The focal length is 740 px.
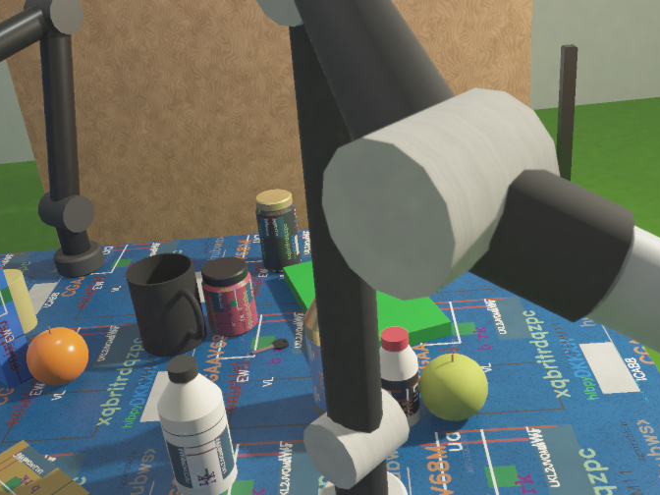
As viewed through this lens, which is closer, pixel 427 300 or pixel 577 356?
pixel 577 356

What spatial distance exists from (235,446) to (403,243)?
623 mm

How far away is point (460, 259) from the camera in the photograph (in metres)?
0.268

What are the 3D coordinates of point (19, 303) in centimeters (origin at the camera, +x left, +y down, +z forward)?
(45.5, 8.3, 108.5)

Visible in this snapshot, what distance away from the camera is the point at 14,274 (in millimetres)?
1093

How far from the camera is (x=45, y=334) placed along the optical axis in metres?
0.960

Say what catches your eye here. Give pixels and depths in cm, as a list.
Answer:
- bottle [195,430]: 73.4 cm
- jar [229,297]: 100.8 cm

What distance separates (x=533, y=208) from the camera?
0.911 feet

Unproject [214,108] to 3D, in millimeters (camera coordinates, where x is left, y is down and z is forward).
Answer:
(237, -286, 1529)

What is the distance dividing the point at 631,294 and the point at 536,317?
2.486ft

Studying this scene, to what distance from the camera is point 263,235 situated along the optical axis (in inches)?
46.02

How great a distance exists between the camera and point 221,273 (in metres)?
1.009

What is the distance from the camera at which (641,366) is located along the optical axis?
2.959 ft

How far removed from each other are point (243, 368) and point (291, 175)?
695 millimetres

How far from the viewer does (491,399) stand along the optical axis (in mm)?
874

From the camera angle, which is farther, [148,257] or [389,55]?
[148,257]

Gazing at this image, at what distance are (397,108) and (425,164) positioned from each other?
0.059 m
